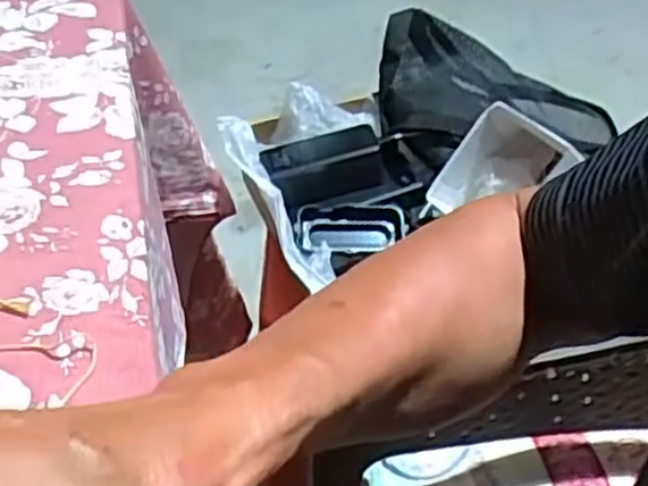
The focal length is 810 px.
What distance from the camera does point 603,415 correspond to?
2.043 feet

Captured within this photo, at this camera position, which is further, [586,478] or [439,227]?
[586,478]

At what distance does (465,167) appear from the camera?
79.0cm

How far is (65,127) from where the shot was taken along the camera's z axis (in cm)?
55.0

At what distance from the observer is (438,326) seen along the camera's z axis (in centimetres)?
35.0

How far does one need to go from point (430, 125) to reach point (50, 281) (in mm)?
536

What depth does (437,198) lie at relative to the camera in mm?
798

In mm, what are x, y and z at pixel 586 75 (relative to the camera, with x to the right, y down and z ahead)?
(603, -389, 1900)

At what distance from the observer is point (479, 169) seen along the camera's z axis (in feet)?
2.616

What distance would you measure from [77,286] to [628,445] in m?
0.455

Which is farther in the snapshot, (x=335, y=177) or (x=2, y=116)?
(x=335, y=177)

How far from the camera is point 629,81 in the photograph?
190.4cm

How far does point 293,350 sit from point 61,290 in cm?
20.1

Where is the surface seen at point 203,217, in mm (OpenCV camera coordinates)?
(-131, -28, 871)

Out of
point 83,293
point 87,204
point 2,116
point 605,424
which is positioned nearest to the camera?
point 83,293

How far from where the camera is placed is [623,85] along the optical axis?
189.9 centimetres

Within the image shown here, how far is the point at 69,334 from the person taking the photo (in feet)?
1.393

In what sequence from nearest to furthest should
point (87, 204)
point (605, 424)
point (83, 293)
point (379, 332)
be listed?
1. point (379, 332)
2. point (83, 293)
3. point (87, 204)
4. point (605, 424)

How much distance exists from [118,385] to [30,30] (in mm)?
366

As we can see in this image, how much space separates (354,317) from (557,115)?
686 mm

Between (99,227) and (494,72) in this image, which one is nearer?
(99,227)

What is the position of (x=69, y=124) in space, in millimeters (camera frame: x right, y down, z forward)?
(-179, -83, 552)

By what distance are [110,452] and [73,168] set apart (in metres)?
0.335
